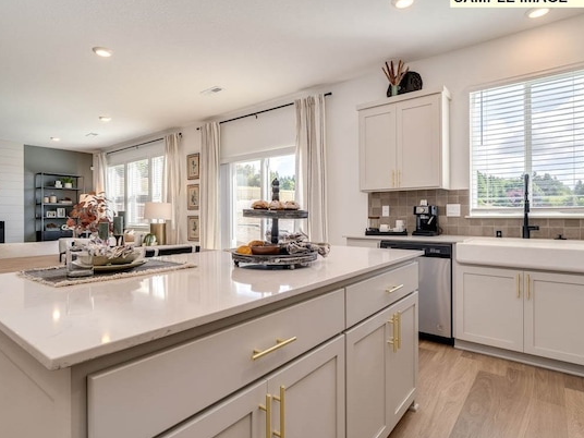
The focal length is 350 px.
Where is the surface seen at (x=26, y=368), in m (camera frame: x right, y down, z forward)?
(-0.57, 0.32, 0.71)

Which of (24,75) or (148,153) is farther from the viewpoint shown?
(148,153)

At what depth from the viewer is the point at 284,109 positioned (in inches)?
184

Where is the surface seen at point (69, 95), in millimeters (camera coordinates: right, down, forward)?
(-2870, -1590, 4320)

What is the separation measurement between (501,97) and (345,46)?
151 centimetres

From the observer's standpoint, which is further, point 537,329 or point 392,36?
point 392,36

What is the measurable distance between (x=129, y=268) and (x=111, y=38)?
262cm

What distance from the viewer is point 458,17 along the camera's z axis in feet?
9.43

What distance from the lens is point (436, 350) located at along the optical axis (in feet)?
9.64

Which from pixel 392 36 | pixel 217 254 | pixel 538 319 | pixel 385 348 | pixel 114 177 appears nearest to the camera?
pixel 385 348

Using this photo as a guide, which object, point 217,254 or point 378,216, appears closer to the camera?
point 217,254

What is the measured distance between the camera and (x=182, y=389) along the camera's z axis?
732 mm

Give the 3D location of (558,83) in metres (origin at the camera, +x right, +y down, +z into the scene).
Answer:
(2.26, -1.15, 3.10)

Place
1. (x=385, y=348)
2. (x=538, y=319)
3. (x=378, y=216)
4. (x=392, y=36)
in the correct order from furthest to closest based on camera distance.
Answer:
1. (x=378, y=216)
2. (x=392, y=36)
3. (x=538, y=319)
4. (x=385, y=348)

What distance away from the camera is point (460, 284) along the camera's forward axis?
291 centimetres

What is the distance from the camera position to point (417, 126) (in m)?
3.36

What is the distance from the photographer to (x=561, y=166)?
121 inches

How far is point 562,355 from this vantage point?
2530 millimetres

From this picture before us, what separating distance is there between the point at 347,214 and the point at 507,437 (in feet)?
8.60

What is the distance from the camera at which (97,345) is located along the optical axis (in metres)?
0.57

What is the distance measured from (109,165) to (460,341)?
7.54 meters

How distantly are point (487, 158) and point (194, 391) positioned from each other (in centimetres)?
348

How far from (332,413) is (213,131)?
486cm
